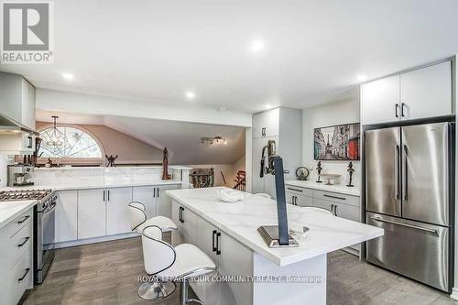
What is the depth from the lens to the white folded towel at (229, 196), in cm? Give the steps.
Edges: (218, 195), (243, 197)
True size across the view ≈ 28.1 cm
Apparent size = √((243 − 218)² + (197 − 195)²) = 25 px
Focal length ≈ 230 px
Distance from the camera = focal length × true size / apparent size = 230 × 28.1 / 25 = 258.5 cm
